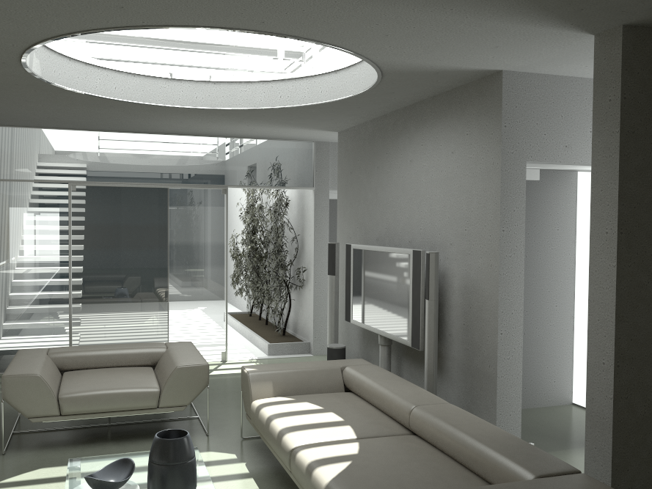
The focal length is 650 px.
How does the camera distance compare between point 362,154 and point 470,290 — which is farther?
point 362,154

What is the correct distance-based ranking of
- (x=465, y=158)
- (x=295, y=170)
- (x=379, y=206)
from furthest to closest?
(x=295, y=170) > (x=379, y=206) > (x=465, y=158)

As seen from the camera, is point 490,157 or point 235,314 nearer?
point 490,157

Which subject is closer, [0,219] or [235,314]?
[0,219]

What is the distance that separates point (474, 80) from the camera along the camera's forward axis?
4.70 m

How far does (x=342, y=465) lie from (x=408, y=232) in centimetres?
276

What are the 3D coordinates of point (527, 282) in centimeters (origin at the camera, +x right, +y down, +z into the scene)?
(145, 27, 471)

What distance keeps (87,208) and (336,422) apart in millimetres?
4468

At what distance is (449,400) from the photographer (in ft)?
16.6

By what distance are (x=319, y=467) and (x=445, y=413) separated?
839 millimetres

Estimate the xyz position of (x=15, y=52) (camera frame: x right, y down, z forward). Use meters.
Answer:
(-1.90, -1.18, 3.95)

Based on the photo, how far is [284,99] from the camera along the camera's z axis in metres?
5.74

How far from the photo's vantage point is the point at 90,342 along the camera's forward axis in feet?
23.9

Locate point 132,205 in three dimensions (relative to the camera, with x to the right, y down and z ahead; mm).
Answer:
(-2217, -445, 7389)

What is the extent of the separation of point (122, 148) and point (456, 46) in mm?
4709

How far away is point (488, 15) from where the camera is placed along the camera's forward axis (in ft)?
10.7

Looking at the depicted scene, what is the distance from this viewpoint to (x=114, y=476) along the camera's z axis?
3609mm

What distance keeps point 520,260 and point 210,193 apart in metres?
4.25

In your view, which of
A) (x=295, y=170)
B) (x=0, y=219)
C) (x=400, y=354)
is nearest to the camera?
(x=400, y=354)

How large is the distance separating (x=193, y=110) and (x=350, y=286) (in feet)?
7.35

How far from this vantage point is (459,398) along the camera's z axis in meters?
4.90

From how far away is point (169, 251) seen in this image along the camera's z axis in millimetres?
7548

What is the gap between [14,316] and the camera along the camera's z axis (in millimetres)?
7048
